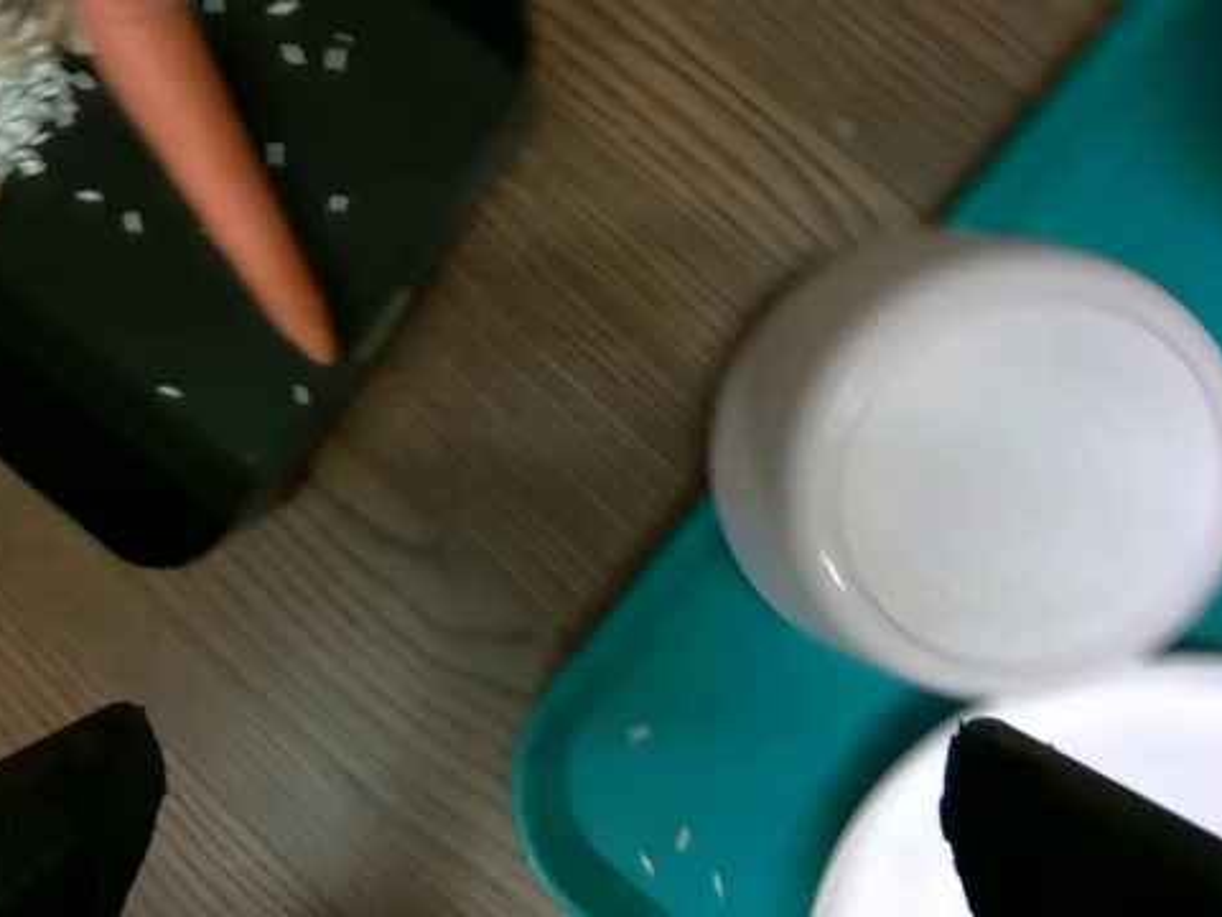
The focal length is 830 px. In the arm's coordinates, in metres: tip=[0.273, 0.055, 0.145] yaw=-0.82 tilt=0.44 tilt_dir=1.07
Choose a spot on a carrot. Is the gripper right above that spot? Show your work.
Carrot: at (154, 59)
Spot straight below the gripper: (626, 553)
Offset right in the image ~ -0.132 m
Offset up in the image ~ 0.138 m
Image right, in the arm's axes = (cos(yaw), sin(yaw)) = (cos(-0.82), sin(-0.82)) = (0.682, -0.731)
Image up, in the arm's axes = (-sin(yaw), cos(yaw)) = (0.731, 0.682)
Move = offset right * image right + offset up * image up = -0.132 * (0.682, -0.731) + 0.138 * (0.731, 0.682) = (0.011, 0.191) m
Target = tip + move = (0.273, 0.055) + (0.011, 0.191) = (0.284, 0.246) m
Distance to move = sqrt(0.011**2 + 0.191**2) = 0.191 m
Lined up (within 0.02 m)? 0.191 >= 0.02, so no
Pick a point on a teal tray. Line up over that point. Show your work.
Teal tray: at (1139, 177)
Spot straight below the gripper: (626, 553)
Offset right in the image ~ 0.133 m
Offset up in the image ~ 0.104 m
Image right, in the arm's axes = (cos(yaw), sin(yaw)) = (cos(-0.82), sin(-0.82)) = (0.682, -0.731)
Image up, in the arm's axes = (-sin(yaw), cos(yaw)) = (0.731, 0.682)
Move = offset right * image right + offset up * image up = 0.133 * (0.682, -0.731) + 0.104 * (0.731, 0.682) = (0.167, -0.026) m
Target = tip + move = (0.273, 0.055) + (0.167, -0.026) = (0.440, 0.029) m
Distance to move = sqrt(0.167**2 + (-0.026)**2) = 0.169 m
Lined up before moving (within 0.02 m)? 0.169 >= 0.02, so no
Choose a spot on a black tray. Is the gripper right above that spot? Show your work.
Black tray: at (98, 314)
Spot straight below the gripper: (626, 553)
Offset right in the image ~ -0.172 m
Offset up in the image ~ 0.071 m
Image right, in the arm's axes = (cos(yaw), sin(yaw)) = (cos(-0.82), sin(-0.82)) = (0.682, -0.731)
Image up, in the arm's axes = (-sin(yaw), cos(yaw)) = (0.731, 0.682)
Move = offset right * image right + offset up * image up = -0.172 * (0.682, -0.731) + 0.071 * (0.731, 0.682) = (-0.065, 0.174) m
Target = tip + move = (0.273, 0.055) + (-0.065, 0.174) = (0.208, 0.229) m
Distance to move = sqrt((-0.065)**2 + 0.174**2) = 0.186 m
Lined up (within 0.02 m)? 0.186 >= 0.02, so no
